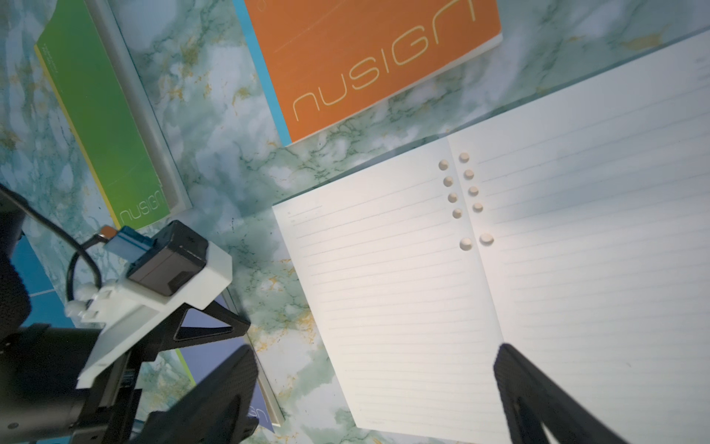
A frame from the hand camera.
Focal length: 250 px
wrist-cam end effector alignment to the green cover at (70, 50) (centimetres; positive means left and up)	[29.0, 11.6]
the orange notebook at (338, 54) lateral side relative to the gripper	left
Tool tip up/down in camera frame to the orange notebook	up
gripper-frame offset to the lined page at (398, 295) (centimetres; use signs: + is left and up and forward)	[-2.3, -3.9, 7.5]
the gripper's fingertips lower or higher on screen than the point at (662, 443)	higher
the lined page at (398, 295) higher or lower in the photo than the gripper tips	higher
